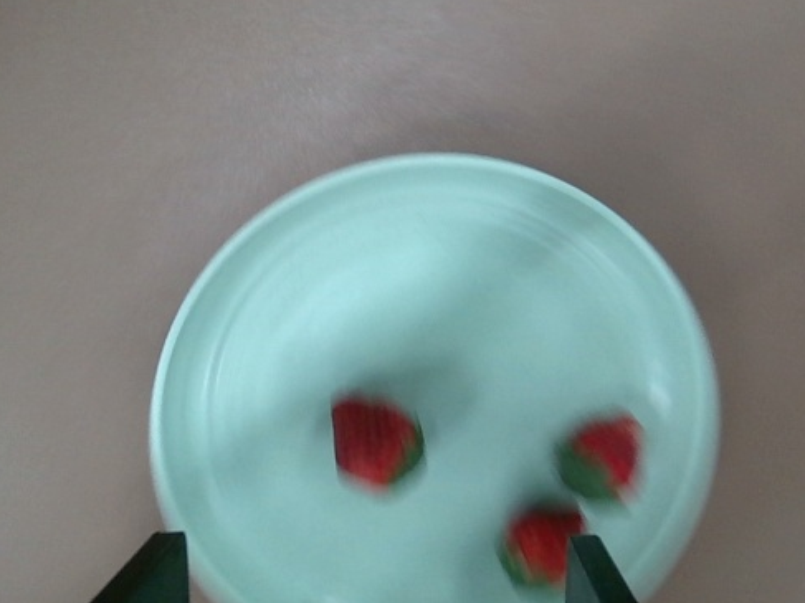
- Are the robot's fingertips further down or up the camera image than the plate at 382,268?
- The robot's fingertips are further down in the camera image.
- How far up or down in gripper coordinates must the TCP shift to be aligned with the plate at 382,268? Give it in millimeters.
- You'd move 70 millimeters up.
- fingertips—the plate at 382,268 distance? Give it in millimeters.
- 101 millimeters, roughly.
